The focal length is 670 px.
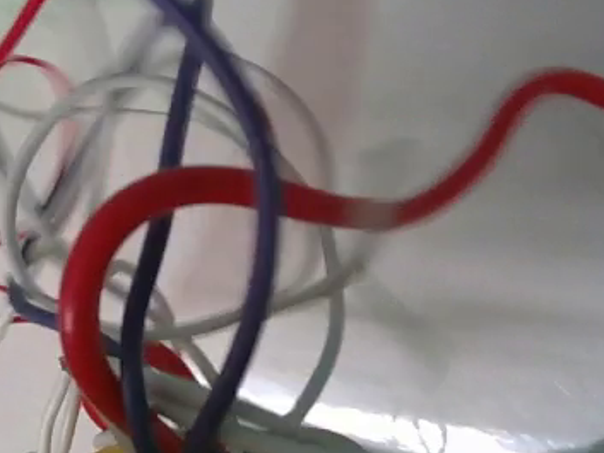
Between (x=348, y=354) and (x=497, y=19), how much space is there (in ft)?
0.272

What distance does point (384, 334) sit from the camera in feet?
0.541

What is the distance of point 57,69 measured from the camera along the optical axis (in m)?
0.187

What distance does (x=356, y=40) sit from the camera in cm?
15.6

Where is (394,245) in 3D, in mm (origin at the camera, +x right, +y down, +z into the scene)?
(21, 4, 160)

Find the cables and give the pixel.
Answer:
(171,185)

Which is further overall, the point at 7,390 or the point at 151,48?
the point at 7,390

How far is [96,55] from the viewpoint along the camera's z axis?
18.2 cm

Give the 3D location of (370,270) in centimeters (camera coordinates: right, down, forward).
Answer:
(1.6, 1.1, 16.4)

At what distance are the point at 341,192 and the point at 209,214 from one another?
36mm

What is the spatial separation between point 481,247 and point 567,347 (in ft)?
0.089

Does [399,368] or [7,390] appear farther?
[7,390]

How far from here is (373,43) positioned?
155 mm

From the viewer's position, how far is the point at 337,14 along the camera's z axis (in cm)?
15.6

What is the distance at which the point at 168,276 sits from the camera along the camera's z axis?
0.605 feet

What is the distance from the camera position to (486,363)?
15.7 cm

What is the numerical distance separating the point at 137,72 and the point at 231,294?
0.065 metres

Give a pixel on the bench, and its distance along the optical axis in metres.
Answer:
(565, 368), 0.151 metres

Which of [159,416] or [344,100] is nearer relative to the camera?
[159,416]
